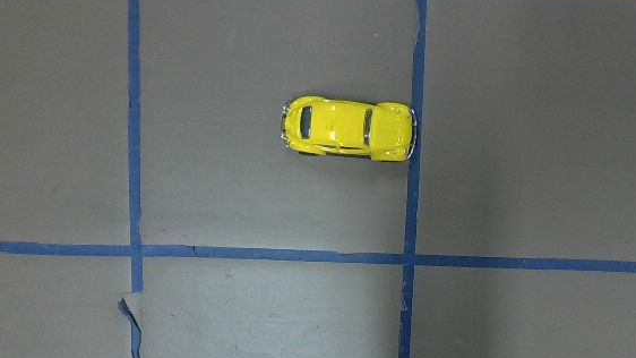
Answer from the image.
What would you say the width of the car is, in mm? Digits only.
Answer: 43
What's the overall length of the car, in mm? Digits only.
Answer: 110
